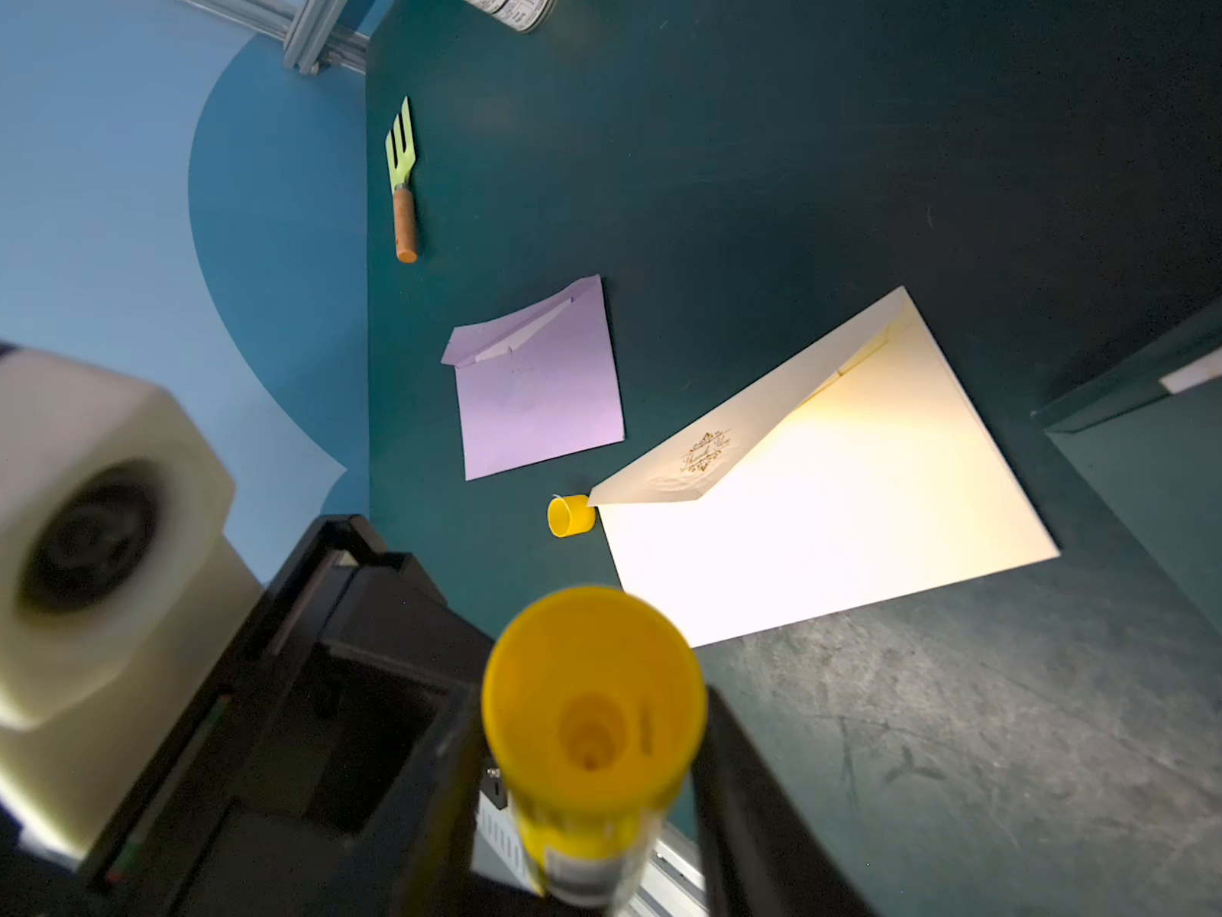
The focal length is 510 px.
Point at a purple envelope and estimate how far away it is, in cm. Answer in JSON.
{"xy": [532, 364], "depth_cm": 41.9}
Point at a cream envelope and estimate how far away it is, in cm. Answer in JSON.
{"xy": [868, 501], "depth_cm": 23.2}
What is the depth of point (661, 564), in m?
0.322
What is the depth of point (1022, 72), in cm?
19.0
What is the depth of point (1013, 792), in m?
0.196
